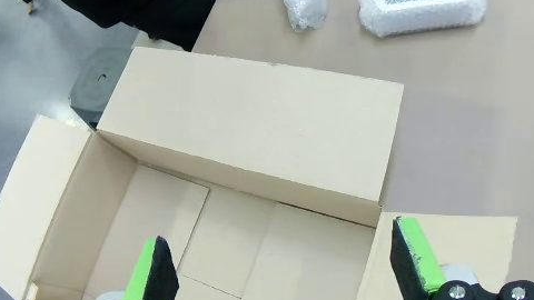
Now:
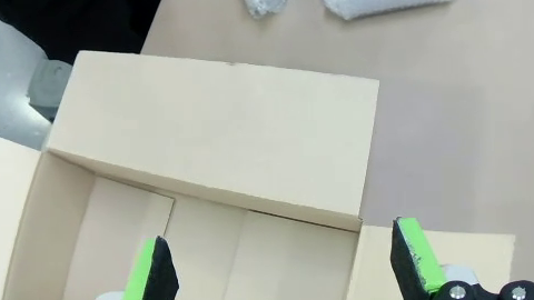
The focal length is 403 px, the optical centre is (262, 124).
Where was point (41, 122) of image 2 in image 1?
[82, 124]
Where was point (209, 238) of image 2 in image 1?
[239, 226]
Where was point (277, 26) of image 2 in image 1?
[316, 39]
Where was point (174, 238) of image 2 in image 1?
[205, 226]
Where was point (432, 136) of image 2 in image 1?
[452, 145]
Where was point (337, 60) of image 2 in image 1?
[369, 73]
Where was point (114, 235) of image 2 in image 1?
[148, 219]
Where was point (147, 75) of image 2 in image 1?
[196, 70]
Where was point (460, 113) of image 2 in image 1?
[478, 126]
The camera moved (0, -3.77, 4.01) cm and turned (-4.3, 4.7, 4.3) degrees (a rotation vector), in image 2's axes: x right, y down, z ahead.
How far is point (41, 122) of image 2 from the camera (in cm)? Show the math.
Same point in image 1: (82, 124)
Lens distortion: too large to triangulate
Depth ≈ 177.0 cm
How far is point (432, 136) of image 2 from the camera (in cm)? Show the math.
Same point in image 1: (452, 145)
Lens distortion: too large to triangulate
Depth ≈ 42.3 cm
